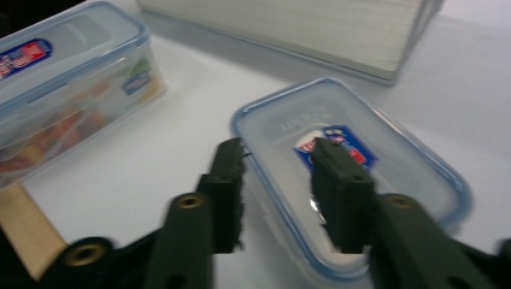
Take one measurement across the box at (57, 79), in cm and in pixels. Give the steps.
Actual span ≈ 12.6 cm
Endpoints: (27, 28), (90, 136)
Span in pixels = sqrt((90 - 27)^2 + (136 - 28)^2) = 125 px
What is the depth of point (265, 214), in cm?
18.7
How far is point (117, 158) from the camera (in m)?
0.234
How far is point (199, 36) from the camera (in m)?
0.346
